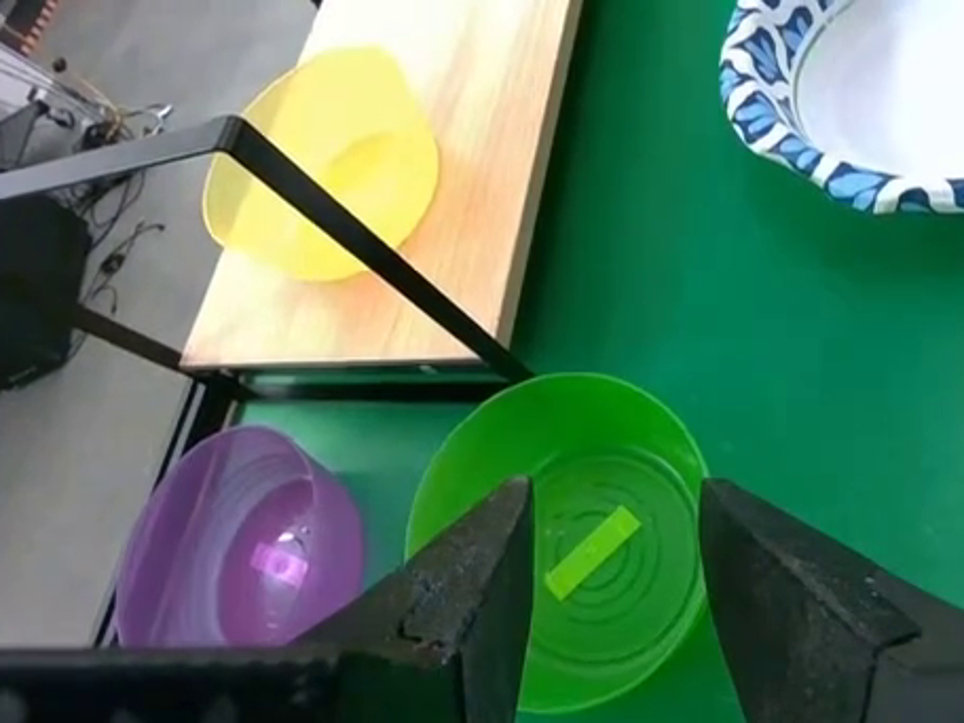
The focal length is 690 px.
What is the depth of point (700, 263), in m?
0.31
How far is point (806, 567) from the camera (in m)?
0.07
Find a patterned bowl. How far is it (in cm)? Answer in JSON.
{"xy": [937, 104], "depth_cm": 28.4}
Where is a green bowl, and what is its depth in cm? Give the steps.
Location: (576, 432)
Edges: (483, 406), (668, 656)
Size in the image = sqrt((668 - 483)**2 + (656 - 406)**2) = 311 px
True size ~ 11.7 cm
Depth = focal length * true size / size in the image = 690 * 11.7 / 311 = 26.0 cm
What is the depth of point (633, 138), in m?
0.36
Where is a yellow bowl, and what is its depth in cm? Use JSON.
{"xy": [341, 115], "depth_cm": 36.3}
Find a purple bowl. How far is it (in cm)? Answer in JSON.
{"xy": [242, 563], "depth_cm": 34.8}
